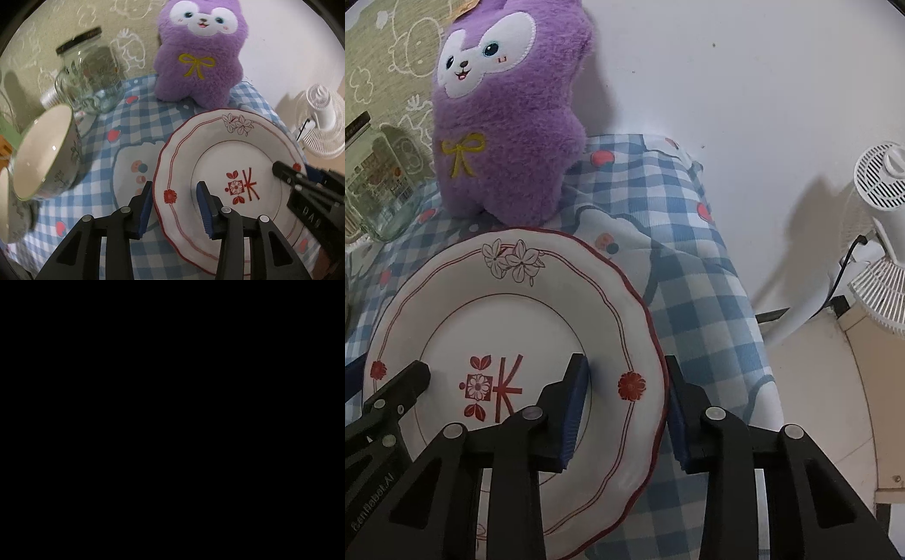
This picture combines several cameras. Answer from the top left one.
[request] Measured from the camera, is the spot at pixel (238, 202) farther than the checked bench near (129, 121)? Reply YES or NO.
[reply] NO.
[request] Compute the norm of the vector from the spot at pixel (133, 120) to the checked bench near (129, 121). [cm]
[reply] Roughly 0.6 centimetres.
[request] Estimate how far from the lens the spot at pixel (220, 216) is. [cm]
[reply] Roughly 6.5 centimetres.
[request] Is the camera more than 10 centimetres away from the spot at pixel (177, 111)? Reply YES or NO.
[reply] YES.
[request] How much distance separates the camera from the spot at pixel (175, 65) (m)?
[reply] Roughly 0.151 metres.
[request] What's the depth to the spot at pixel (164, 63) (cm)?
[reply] Roughly 15.9 centimetres.
